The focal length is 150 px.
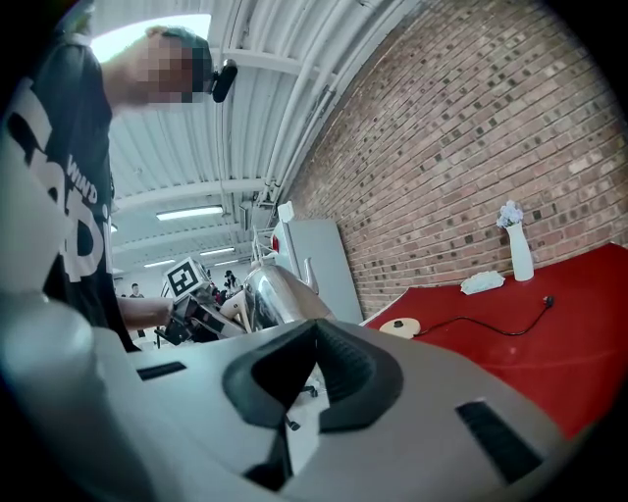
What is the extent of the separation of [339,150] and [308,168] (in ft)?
2.174

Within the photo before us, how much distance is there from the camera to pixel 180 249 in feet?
12.489

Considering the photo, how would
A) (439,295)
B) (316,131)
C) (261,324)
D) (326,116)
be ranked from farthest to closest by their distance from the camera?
(316,131) → (326,116) → (439,295) → (261,324)

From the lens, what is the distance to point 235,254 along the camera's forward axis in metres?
4.360

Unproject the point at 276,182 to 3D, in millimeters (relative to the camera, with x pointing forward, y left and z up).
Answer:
(2238, 628, 1048)

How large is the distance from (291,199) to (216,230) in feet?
8.926

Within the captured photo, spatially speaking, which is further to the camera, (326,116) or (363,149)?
(326,116)

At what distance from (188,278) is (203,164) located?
2.546 meters

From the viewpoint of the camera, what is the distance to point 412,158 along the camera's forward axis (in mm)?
743

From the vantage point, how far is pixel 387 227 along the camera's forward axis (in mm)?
1028

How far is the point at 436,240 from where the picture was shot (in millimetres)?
733

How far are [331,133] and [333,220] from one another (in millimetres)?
938

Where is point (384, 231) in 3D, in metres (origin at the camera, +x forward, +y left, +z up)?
(1.058, -0.522, 0.120)

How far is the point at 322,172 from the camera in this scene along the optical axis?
63.08 inches

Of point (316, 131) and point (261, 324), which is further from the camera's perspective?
point (316, 131)

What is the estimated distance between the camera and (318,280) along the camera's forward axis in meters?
1.217

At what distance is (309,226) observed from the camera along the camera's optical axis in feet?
4.301

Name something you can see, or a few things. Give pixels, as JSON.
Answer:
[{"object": "kettle", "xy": [280, 294]}]
